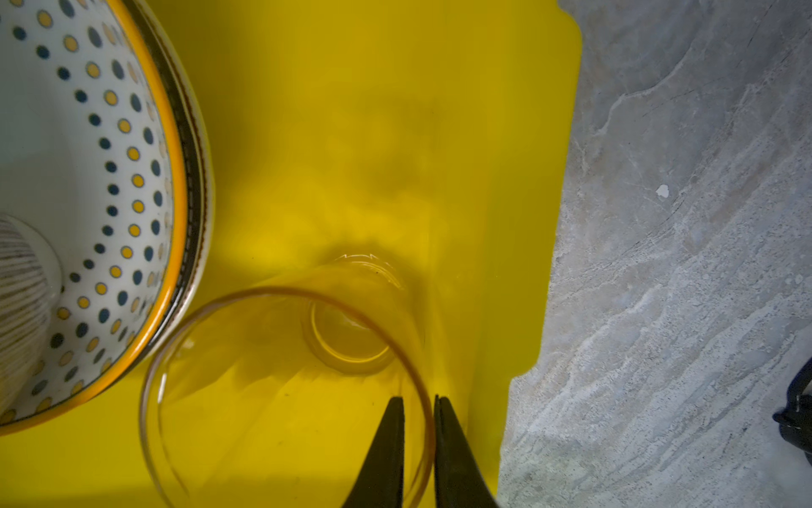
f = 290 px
Query: Tell me how the hand must move, in its own frame, to be at the yellow bin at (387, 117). (in mm) Count right and up and forward as positive.
Result: [-14, 78, 107]
